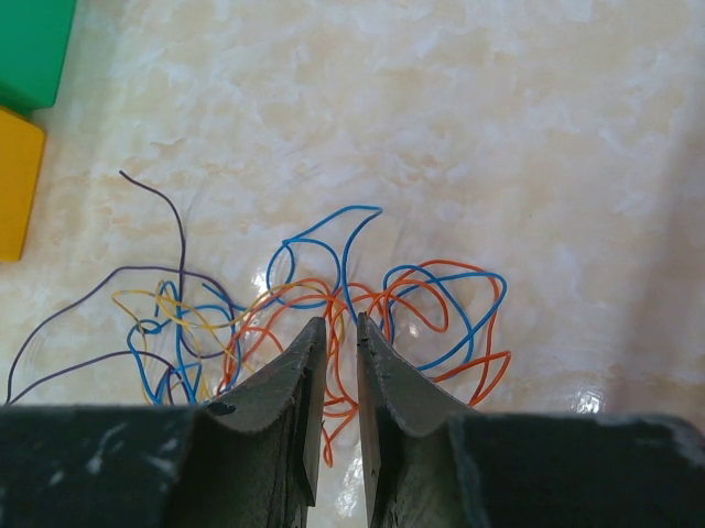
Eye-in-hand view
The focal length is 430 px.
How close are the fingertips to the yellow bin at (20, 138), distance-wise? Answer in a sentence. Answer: The gap from the gripper tips to the yellow bin is around 299 mm.
